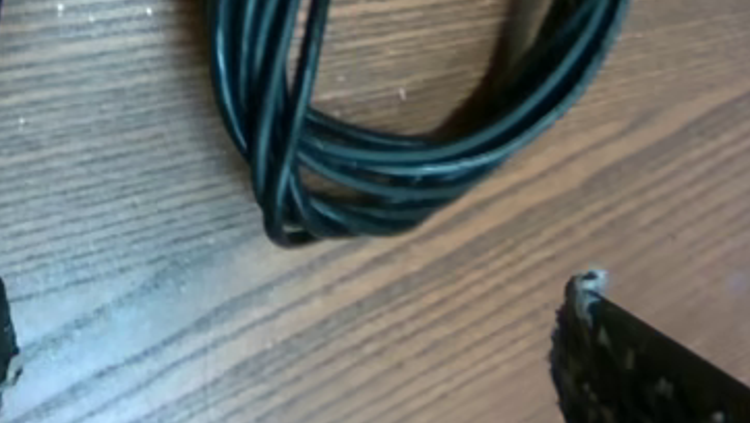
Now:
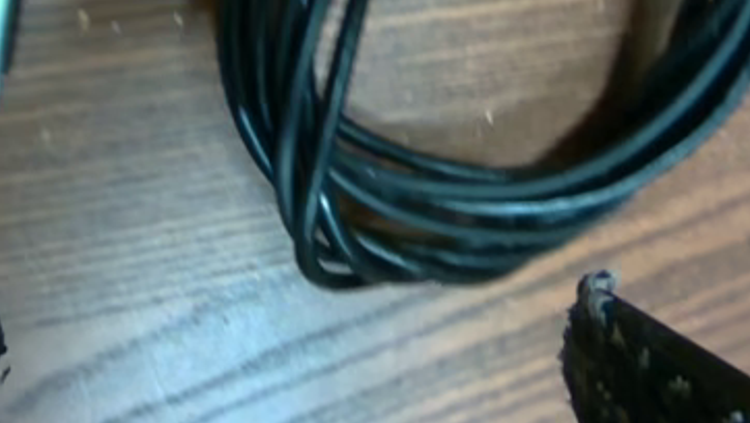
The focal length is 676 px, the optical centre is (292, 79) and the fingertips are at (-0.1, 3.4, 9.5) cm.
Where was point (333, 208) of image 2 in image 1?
[296, 176]
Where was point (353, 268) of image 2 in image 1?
[305, 228]
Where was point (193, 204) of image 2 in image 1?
[157, 179]
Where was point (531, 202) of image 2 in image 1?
[441, 163]
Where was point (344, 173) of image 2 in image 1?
[302, 145]
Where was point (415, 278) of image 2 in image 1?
[350, 233]
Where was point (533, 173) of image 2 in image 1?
[441, 139]
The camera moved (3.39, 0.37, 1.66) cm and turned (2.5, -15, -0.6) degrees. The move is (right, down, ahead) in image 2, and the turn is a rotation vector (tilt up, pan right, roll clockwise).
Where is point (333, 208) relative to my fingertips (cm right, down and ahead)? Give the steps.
Match in image 1: (296, 176)
Lens distortion: small
With the camera's turn undone = (296, 176) rotated by (-2.5, 15, 0.6) degrees = (477, 212)
Parallax in x = 477 − 333 = 144 px
Pixels from centre = 477 − 292 = 185 px
Depth = (focal length × move right − pixels from centre × move ahead) ÷ parallax = (676 × 3.39 − 185 × 1.66) ÷ 144 = (2291.64 − 307.1) ÷ 144 = 1984.54 ÷ 144 = 13.8 cm
Right of the camera = (x − centre x) × depth ÷ focal length = (333 − 292) × 13.8 ÷ 676 = 0.8 cm
Down from the camera = (y − centre y) × depth ÷ focal length = (208 − 79) × 13.8 ÷ 676 = 2.6 cm
Offset = (right, down, depth) − fingertips = (0.8, 2.6, 13.8) − (-0.1, 3.4, 9.5) = (0.9, -0.8, 4.3) cm
If I closed now, would that point be between the fingertips? no
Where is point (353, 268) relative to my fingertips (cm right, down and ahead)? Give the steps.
Match in image 1: (305, 228)
Lens distortion: small
With the camera's turn undone = (305, 228) rotated by (-2.5, 15, 0.6) degrees = (486, 267)
Parallax in x = 486 − 353 = 133 px
Pixels from centre = 486 − 292 = 194 px
Depth = (focal length × move right − pixels from centre × move ahead) ÷ parallax = (676 × 3.39 − 194 × 1.66) ÷ 133 = (2291.64 − 322.04) ÷ 133 = 1969.6 ÷ 133 = 14.8 cm
Right of the camera = (x − centre x) × depth ÷ focal length = (353 − 292) × 14.8 ÷ 676 = 1.3 cm
Down from the camera = (y − centre y) × depth ÷ focal length = (268 − 79) × 14.8 ÷ 676 = 4.1 cm
Offset = (right, down, depth) − fingertips = (1.3, 4.1, 14.8) − (-0.1, 3.4, 9.5) = (1.4, 0.7, 5.3) cm
If I closed now, would that point be between the fingertips? no
